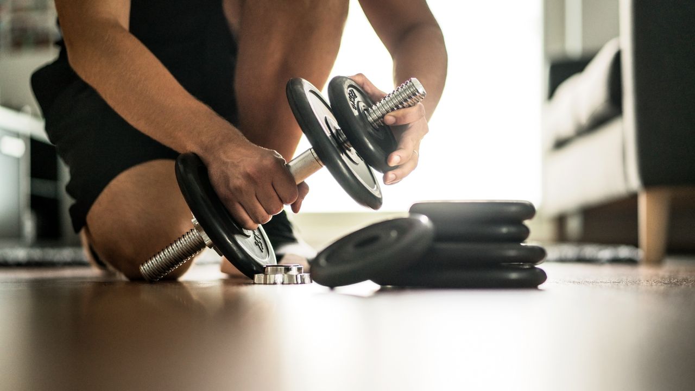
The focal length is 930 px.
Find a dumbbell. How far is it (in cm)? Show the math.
Location: (300, 168)
Edges: (144, 277), (419, 83)
Size in pixels = sqrt((419 - 144)^2 + (277 - 83)^2) = 337 px
Actual size ≈ 35.3 cm
Distance = focal length * actual size / size in pixels = 930 * 35.3 / 337 = 97.4 cm
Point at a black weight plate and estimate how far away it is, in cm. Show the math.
Location: (467, 278)
Edges: (372, 279), (546, 277)
Size in pixels = sqrt((546 - 372)^2 + (279 - 277)^2) = 174 px
Actual size ≈ 18.8 cm
Distance = focal length * actual size / size in pixels = 930 * 18.8 / 174 = 100.5 cm
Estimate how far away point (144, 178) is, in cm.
134.2
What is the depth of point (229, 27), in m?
1.432
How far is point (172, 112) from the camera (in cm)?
108.3
